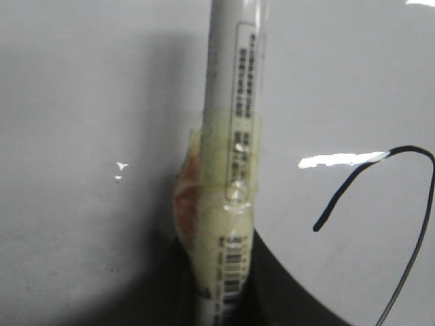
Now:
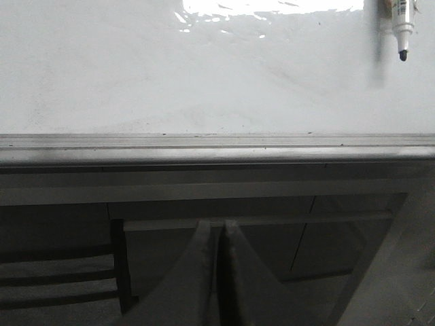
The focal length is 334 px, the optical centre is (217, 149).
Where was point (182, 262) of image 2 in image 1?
on the gripper
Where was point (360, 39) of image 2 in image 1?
out of view
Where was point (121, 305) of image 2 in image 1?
out of view
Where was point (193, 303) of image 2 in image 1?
on the gripper
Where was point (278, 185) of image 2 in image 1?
out of view
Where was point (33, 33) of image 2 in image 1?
out of view
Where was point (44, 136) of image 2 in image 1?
out of view
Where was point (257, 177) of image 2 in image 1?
out of view
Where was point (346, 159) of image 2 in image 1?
out of view
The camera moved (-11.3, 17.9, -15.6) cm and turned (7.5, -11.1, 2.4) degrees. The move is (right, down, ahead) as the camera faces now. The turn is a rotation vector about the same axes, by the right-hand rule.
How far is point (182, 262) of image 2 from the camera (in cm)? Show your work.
Match in image 1: it moves with the camera, so can't triangulate
Depth ≈ 8.5 cm
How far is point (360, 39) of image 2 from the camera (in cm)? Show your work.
Match in image 1: out of view, so can't triangulate
Depth ≈ 26.9 cm
